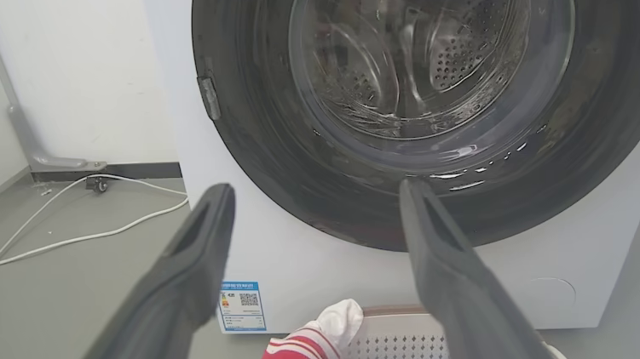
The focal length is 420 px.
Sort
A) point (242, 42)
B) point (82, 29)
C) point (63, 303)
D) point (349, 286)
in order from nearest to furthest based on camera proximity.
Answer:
point (242, 42)
point (349, 286)
point (63, 303)
point (82, 29)

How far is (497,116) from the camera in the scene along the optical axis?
51.0 cm

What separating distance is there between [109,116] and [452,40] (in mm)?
1014

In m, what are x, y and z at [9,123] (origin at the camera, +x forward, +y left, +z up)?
(1.147, 0.849, 0.153)

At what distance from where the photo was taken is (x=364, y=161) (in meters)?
0.53

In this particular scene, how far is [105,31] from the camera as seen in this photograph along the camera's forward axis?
1.04m

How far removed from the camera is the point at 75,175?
49.05 inches

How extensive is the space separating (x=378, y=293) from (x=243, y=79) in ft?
1.24

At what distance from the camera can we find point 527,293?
2.040 ft

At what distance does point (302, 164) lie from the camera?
0.50 metres

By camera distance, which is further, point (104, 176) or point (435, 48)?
point (104, 176)

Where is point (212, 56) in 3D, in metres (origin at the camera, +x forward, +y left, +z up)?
(0.436, 0.113, 0.130)

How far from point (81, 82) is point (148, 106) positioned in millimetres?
184

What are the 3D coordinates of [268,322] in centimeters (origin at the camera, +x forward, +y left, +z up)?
(68.8, 8.4, -23.3)

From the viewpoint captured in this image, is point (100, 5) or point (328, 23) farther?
point (100, 5)

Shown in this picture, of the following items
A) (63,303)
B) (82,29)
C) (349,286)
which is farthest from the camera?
(82,29)

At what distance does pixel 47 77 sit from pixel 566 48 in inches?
48.02

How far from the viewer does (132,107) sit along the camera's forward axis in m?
1.15

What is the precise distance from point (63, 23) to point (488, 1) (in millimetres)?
1039

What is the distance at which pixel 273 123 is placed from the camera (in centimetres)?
47.8

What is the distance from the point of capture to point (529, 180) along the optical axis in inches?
18.87

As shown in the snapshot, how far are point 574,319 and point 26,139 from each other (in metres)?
1.40
